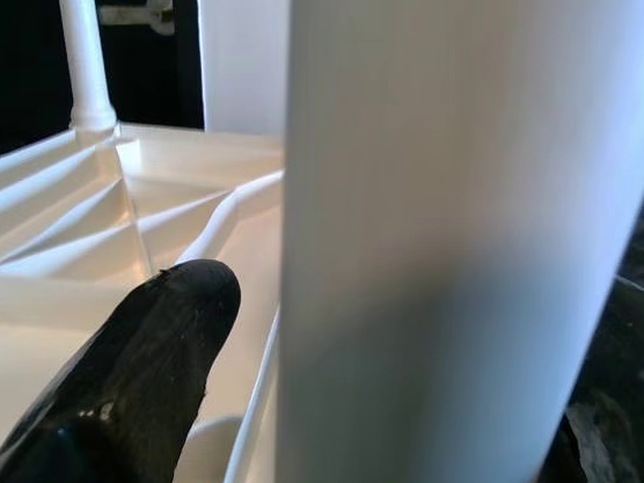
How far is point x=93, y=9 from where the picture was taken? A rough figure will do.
21 in.
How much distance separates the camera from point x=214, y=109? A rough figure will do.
27 in.
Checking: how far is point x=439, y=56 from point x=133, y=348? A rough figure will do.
2 in.
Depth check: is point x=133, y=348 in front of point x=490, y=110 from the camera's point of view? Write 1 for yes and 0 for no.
0
